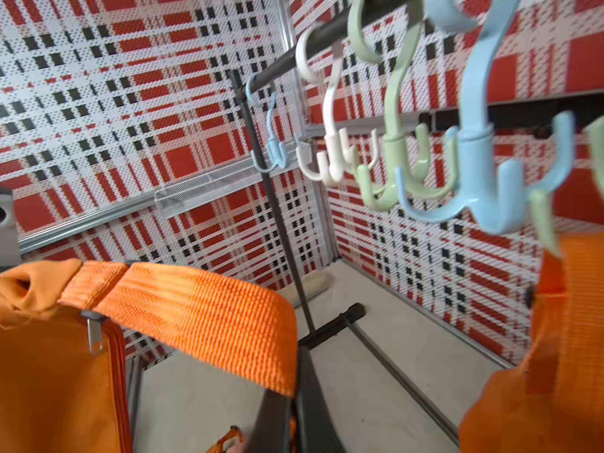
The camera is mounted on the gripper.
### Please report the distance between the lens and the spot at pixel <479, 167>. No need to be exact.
Approximately 138 mm.

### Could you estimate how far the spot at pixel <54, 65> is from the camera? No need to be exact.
It's about 520 mm away.

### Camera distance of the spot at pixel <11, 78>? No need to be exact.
I'd say 494 mm.

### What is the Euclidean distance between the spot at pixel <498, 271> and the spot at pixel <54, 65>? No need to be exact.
Looks like 1001 mm.

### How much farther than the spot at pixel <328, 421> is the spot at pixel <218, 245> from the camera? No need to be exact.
By about 741 mm.

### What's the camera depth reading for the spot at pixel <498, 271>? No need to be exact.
Looks like 502 mm.

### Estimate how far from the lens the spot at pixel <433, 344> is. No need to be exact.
It's about 595 mm away.

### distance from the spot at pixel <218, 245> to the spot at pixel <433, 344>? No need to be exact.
About 631 mm, straight-line.

